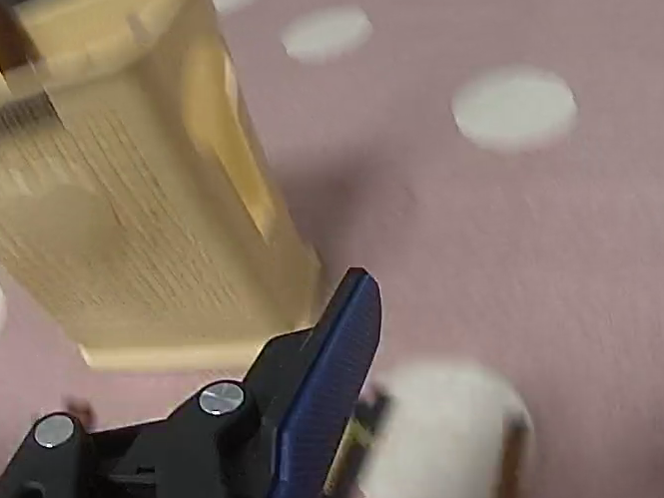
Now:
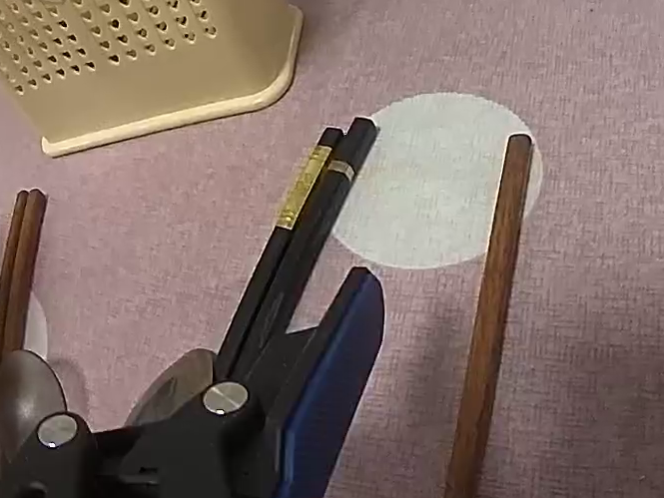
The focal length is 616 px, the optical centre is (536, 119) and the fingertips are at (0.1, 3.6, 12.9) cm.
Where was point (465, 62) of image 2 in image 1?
[469, 328]
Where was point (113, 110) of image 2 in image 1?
[149, 342]
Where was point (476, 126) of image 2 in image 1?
[479, 398]
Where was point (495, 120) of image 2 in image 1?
[496, 394]
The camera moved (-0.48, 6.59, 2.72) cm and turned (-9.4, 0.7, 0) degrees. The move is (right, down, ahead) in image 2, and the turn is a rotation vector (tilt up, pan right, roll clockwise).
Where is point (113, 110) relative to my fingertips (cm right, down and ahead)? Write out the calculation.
Same point in image 1: (149, 342)
Lens distortion: too large to triangulate
Depth ≈ 20.4 cm
Right of the camera ≈ -16.9 cm
Down from the camera ≈ -0.4 cm
Offset = (right, down, depth) - fingertips = (-16.9, -0.4, 20.4) - (0.1, 3.6, 12.9) = (-17.0, -4.0, 7.5) cm
Would closing now pinch that exact spot? no
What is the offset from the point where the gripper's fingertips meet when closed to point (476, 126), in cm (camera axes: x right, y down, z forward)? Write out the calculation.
Same point in image 1: (479, 398)
Lens distortion: too large to triangulate
Depth ≈ 20.0 cm
Right of the camera = (x - centre x) × depth / focal length = (476 - 536) × 20.0 / 616 = -1.9 cm
Down from the camera = (y - centre y) × depth / focal length = (126 - 119) × 20.0 / 616 = 0.2 cm
Offset = (right, down, depth) - fingertips = (-1.9, 0.2, 20.0) - (0.1, 3.6, 12.9) = (-2.0, -3.4, 7.1) cm
Would closing now pinch that exact spot? no
